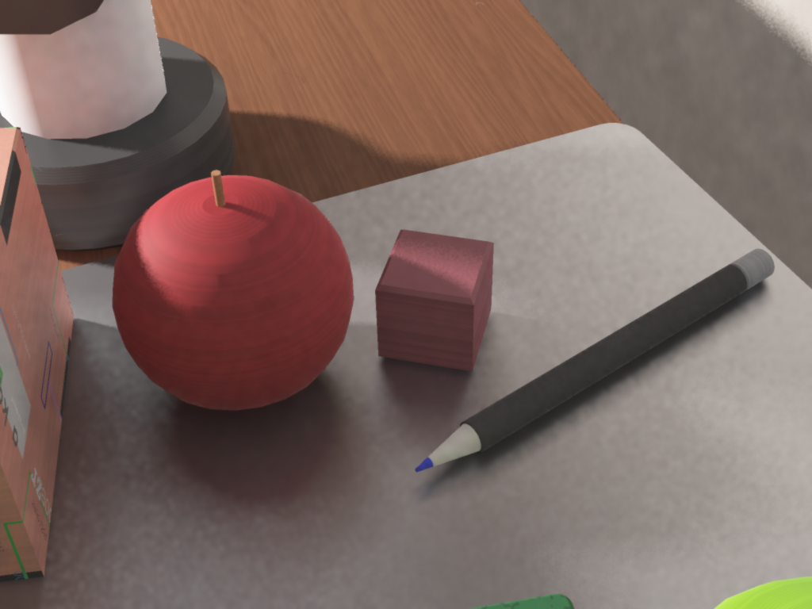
Prompt: Point (629, 156) and the pen near (601, 359): which is further from the camera?
[A] point (629, 156) [B] the pen near (601, 359)
Response: [A] point (629, 156)

Prompt: From where the camera stands, is point (5, 159) or point (573, 308) closer?
[A] point (5, 159) [B] point (573, 308)
Response: [A] point (5, 159)

Prompt: Depth reading at the cube near (434, 299)?
[A] 33.2 cm [B] 64.2 cm [C] 124.1 cm
Response: [A] 33.2 cm

